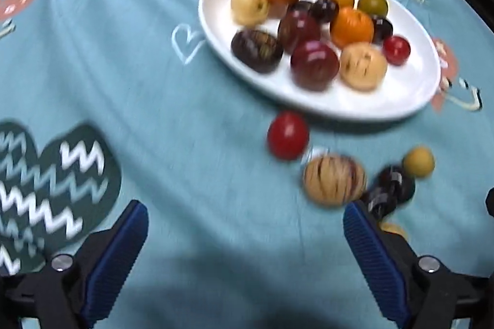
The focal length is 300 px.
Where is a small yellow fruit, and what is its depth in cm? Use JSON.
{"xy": [418, 162], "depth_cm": 20.5}
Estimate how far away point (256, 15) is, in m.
0.281
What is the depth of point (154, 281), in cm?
15.7
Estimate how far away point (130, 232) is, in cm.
9.5
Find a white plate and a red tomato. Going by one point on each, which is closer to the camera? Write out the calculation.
White plate: pixel (407, 87), depth ≈ 26.5 cm
Red tomato: pixel (288, 131), depth ≈ 20.3 cm
Depths: 20.3 < 26.5
Closer to the camera: red tomato
